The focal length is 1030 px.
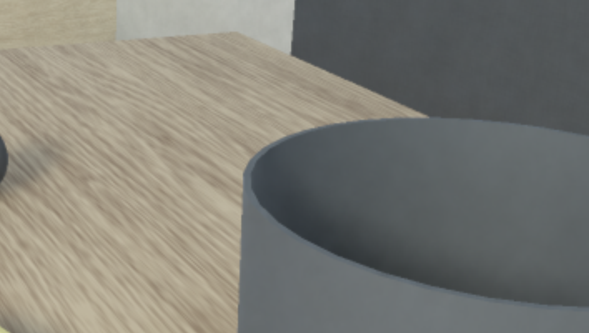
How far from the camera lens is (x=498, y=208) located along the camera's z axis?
52.3 centimetres

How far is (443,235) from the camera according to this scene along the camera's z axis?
53.0 cm

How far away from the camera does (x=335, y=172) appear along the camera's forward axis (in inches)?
19.64

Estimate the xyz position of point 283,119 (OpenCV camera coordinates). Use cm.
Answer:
(-1.0, -4.0, 89.3)

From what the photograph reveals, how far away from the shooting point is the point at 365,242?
0.522m

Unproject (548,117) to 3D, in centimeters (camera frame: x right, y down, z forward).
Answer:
(21.3, -4.1, 92.5)

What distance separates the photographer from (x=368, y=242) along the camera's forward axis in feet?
1.714

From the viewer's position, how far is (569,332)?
1.081 feet

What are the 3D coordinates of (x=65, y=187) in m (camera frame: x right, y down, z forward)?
(-0.158, 0.014, 0.705)

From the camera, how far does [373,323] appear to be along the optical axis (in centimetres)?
34.5

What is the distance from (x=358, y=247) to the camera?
1.709 feet

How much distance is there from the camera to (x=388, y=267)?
1.742 ft
